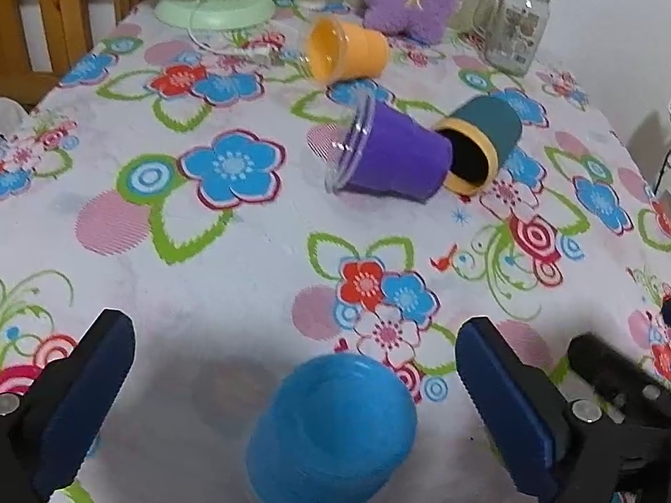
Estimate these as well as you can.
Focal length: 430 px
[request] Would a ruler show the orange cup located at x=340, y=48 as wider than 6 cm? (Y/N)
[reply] Y
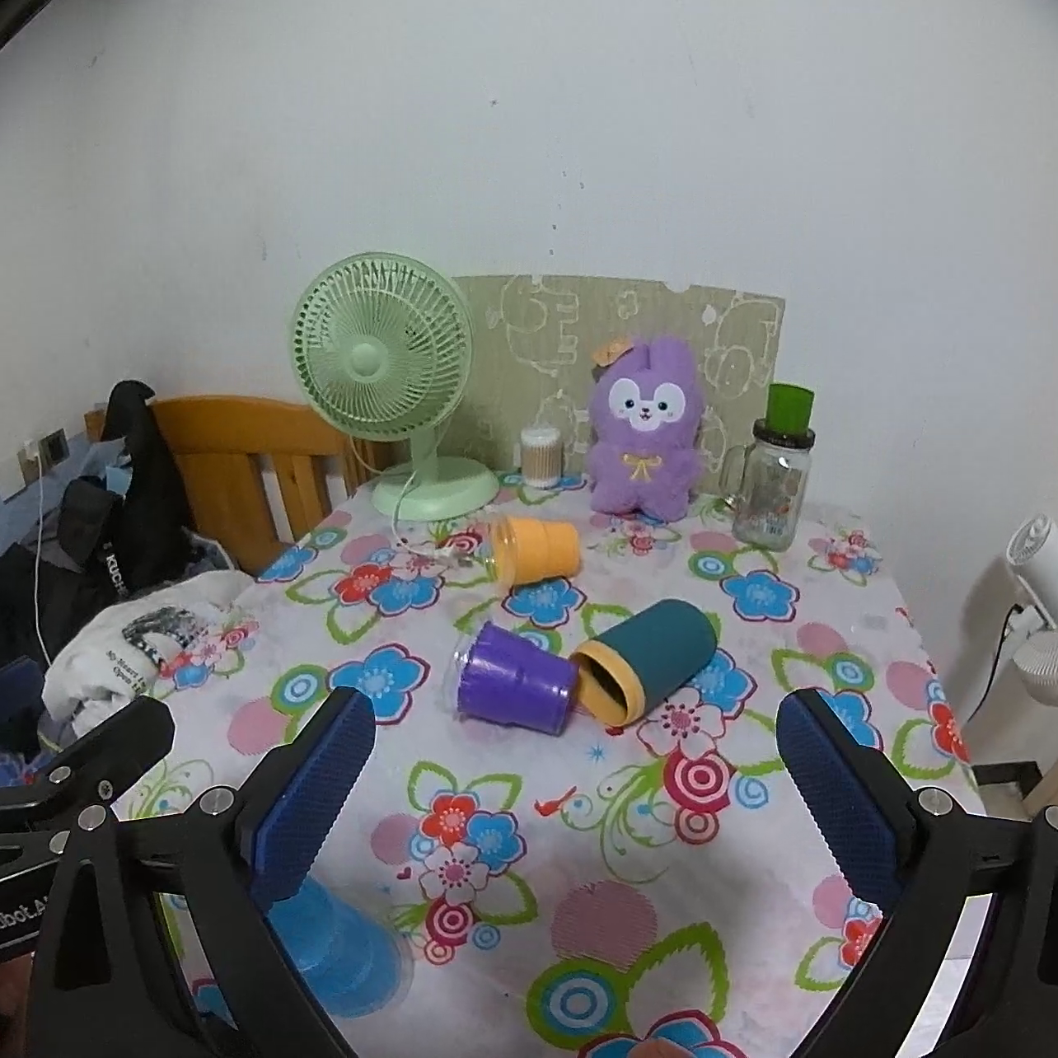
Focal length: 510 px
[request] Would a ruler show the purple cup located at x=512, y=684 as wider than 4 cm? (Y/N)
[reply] Y
